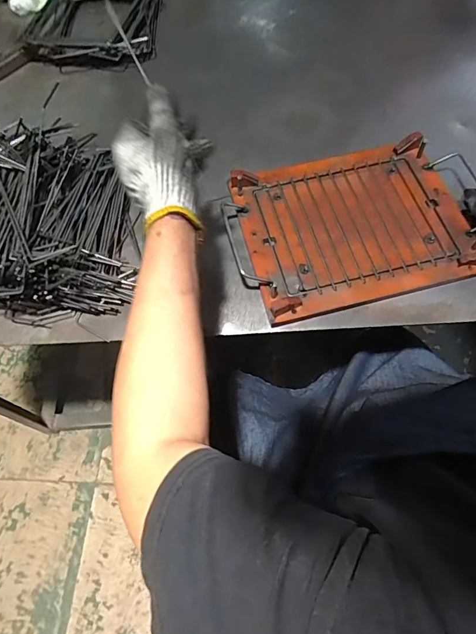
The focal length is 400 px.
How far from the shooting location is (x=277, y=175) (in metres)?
0.604

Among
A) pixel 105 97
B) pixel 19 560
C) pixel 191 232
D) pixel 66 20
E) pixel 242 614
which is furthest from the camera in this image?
pixel 19 560

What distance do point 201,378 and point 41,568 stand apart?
1.035 m

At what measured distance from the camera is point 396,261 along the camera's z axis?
0.537 metres

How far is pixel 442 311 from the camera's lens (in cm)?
52.2

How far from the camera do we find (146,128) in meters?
0.366

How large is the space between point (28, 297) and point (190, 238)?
27.4 centimetres

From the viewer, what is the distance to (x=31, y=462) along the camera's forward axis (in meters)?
1.145

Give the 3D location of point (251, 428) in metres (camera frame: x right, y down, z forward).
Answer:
(0.019, 0.155, 0.562)

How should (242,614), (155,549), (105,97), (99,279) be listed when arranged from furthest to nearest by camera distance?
(105,97) → (99,279) → (155,549) → (242,614)

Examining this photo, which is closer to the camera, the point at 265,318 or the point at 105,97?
the point at 265,318

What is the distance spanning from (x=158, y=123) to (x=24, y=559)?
3.733 ft

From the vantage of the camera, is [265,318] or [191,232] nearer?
[191,232]

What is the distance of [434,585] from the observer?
13.3 centimetres

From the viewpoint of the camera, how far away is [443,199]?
57.4 cm

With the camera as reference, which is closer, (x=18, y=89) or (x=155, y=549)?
(x=155, y=549)

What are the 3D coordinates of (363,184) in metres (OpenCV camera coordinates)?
(0.188, -0.198, 0.595)

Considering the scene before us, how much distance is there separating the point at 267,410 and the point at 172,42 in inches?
36.85

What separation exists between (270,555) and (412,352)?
0.554m

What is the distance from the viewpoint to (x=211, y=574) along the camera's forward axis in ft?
0.551

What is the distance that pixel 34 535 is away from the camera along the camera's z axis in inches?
41.85

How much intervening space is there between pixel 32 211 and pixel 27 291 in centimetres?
11.8

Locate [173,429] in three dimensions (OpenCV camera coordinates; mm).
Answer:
(-42, 74, 270)
